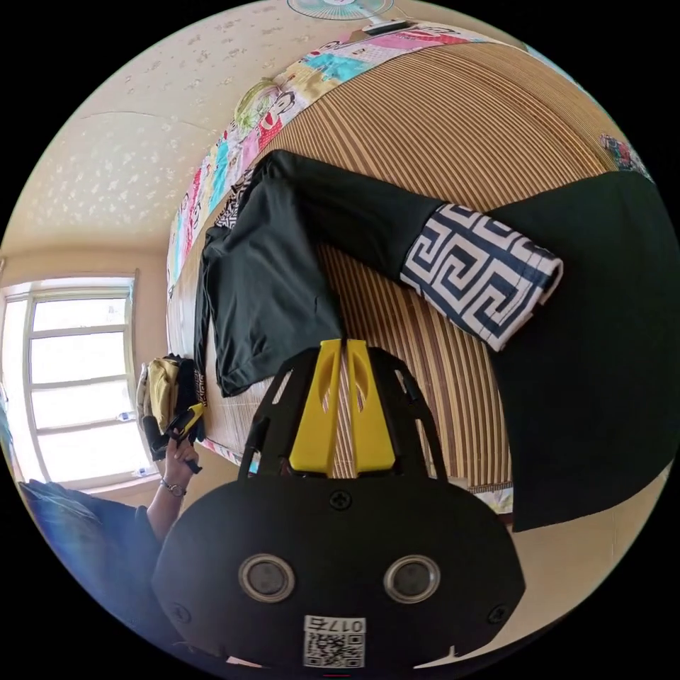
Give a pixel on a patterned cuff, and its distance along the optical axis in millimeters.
(x=482, y=272), 127 mm
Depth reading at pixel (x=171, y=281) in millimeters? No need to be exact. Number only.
1118
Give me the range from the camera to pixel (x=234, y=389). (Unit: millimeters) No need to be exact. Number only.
500
